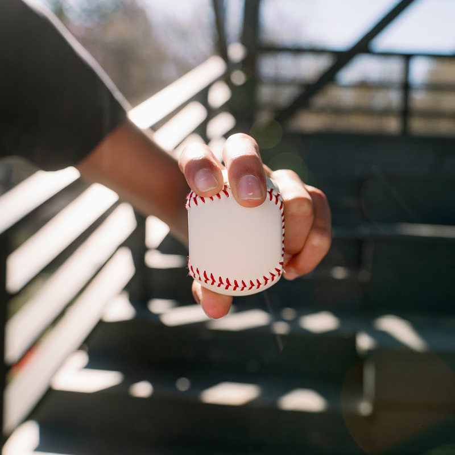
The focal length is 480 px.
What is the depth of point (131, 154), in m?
0.368
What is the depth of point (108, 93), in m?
0.367
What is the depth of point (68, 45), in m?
0.358
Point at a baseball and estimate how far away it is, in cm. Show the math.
Position in the image: (235, 242)
Opposite edges: (223, 171), (245, 294)
Size in the image = sqrt((245 - 223)**2 + (294 - 171)**2) = 125 px
True size ~ 7.4 cm
Distance = focal length * true size / size in the image = 480 * 7.4 / 125 = 28.4 cm
